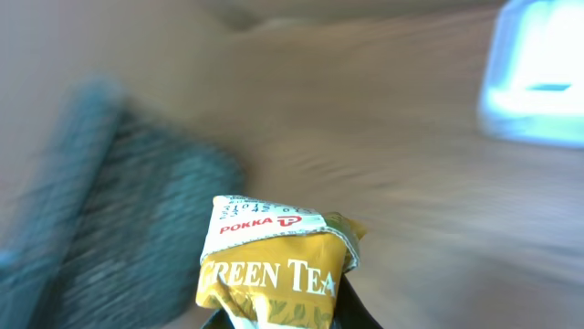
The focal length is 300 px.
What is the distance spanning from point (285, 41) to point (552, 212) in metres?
0.539

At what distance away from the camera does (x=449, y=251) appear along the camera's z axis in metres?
0.316

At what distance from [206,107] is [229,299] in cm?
76.2

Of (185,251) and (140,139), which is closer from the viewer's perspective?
(140,139)

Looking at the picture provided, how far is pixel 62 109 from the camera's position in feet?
2.286

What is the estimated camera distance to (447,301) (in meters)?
0.304

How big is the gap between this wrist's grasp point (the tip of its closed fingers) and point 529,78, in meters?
0.289

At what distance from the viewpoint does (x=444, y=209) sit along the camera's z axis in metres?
0.332

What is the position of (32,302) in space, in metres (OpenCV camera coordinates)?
(-0.320, 0.173, 0.366)

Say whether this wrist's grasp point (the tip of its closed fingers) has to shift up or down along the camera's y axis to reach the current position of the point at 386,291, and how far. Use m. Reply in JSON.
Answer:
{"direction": "down", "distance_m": 0.116}

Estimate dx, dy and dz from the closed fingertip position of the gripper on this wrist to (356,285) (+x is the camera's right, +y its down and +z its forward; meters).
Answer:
(0.085, 0.119, 0.277)

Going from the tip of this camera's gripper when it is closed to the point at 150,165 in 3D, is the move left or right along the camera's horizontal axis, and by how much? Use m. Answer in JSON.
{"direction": "left", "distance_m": 0.196}

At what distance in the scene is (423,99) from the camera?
0.389 meters

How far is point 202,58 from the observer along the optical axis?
86.6 centimetres

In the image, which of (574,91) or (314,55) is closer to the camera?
(574,91)

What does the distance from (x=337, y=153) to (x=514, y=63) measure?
241mm

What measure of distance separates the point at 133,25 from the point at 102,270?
60.3 cm

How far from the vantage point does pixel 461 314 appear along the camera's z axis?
0.292 metres

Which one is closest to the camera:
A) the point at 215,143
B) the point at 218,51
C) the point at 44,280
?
the point at 44,280

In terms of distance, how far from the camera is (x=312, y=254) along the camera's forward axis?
0.070m

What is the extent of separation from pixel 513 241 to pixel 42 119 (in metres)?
0.900

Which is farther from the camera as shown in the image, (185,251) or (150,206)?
(185,251)

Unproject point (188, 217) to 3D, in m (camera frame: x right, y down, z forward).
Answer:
(-0.169, 0.090, 0.494)

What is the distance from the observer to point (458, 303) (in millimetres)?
297

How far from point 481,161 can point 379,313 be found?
207mm

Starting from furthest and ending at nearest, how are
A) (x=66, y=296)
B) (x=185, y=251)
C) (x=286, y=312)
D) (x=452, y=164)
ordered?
(x=185, y=251), (x=66, y=296), (x=452, y=164), (x=286, y=312)

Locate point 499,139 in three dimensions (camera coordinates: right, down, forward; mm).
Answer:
(227, -26, 317)
